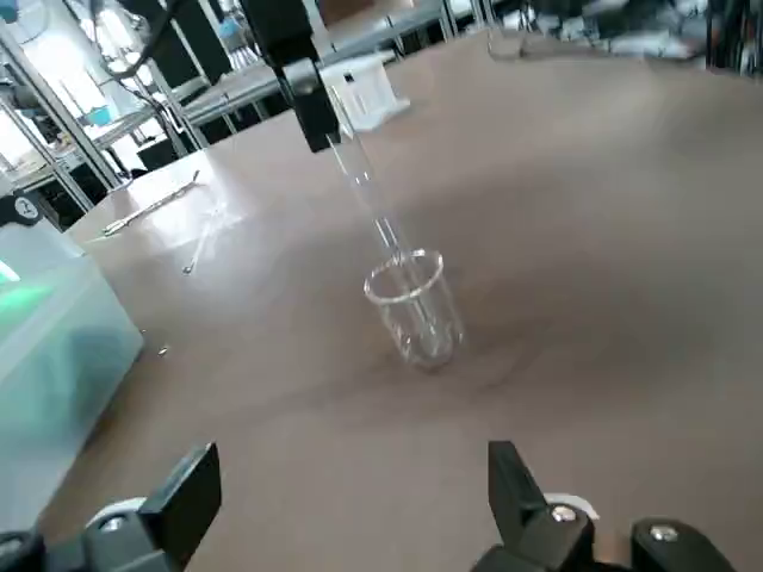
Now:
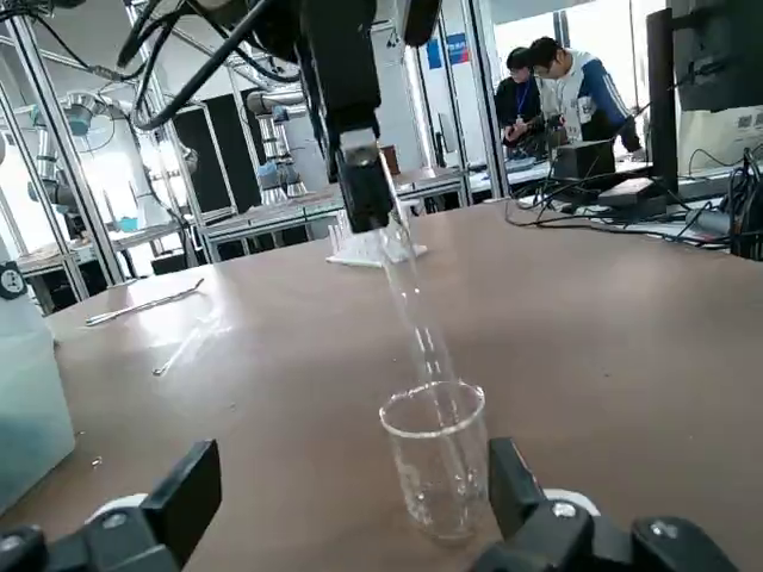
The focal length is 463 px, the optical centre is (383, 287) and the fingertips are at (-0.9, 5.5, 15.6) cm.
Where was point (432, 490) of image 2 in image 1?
[412, 337]
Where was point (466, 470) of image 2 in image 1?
[428, 322]
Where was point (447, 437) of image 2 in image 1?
[414, 300]
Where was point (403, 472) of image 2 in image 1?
[390, 327]
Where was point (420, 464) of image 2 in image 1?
[401, 319]
